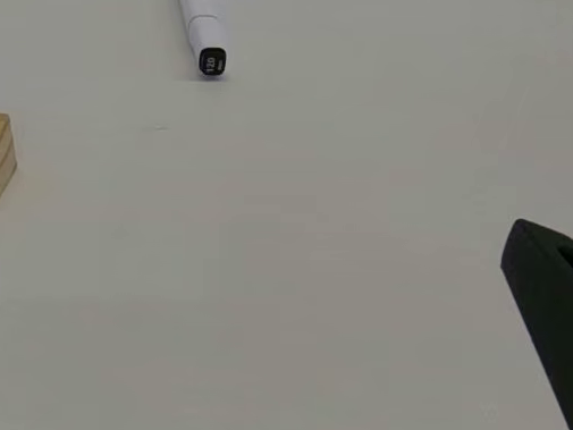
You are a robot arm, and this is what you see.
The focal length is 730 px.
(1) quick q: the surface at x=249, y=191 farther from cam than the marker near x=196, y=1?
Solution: Nope
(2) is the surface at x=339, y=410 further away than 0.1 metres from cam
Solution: Yep
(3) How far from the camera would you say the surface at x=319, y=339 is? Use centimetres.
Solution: Its depth is about 23.3 centimetres.
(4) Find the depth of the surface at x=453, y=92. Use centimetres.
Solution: Somewhere near 36.9 centimetres.
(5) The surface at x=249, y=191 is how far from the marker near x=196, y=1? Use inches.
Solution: Just about 5.9 inches.
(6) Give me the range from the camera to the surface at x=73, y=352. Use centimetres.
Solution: The depth is 21.7 centimetres.
